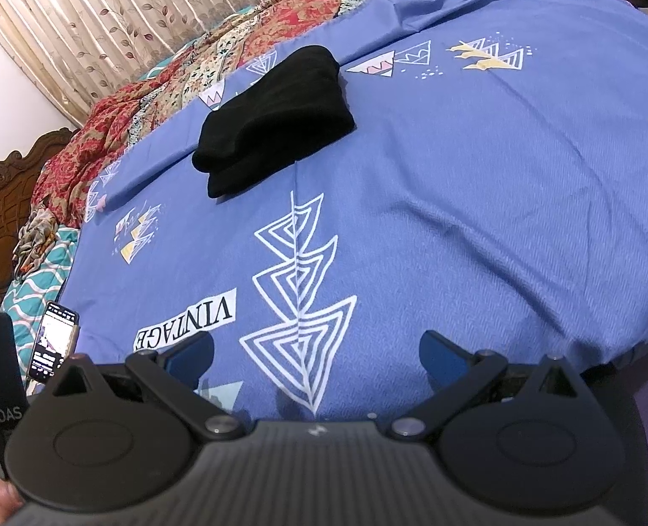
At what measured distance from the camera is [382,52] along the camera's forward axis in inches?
17.33

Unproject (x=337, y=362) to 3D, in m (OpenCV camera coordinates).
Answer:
(0.009, 0.064, 0.194)

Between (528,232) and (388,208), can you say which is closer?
(528,232)

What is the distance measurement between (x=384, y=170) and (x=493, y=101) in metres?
0.141

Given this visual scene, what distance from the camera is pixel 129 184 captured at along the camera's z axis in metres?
0.669

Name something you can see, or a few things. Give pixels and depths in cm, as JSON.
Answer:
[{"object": "sheet", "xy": [470, 190], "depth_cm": 20.9}, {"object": "leaf-print curtain", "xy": [110, 39], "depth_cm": 93.8}, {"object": "red patterned quilt", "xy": [110, 126], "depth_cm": 83.2}]

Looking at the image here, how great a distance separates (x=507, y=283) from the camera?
163mm

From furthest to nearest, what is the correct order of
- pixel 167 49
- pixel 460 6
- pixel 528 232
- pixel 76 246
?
pixel 167 49
pixel 76 246
pixel 460 6
pixel 528 232

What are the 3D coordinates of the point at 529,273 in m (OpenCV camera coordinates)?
(0.120, 0.006, 0.154)

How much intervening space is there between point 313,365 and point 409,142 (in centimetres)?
21.2

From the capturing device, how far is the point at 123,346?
0.331 meters

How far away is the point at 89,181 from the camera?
82.3 centimetres

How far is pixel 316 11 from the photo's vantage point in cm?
54.1

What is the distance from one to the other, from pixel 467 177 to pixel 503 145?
0.162 ft

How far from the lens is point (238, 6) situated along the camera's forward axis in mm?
1007

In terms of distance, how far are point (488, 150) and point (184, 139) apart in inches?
24.21

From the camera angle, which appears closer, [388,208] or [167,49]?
[388,208]

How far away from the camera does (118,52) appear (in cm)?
100.6
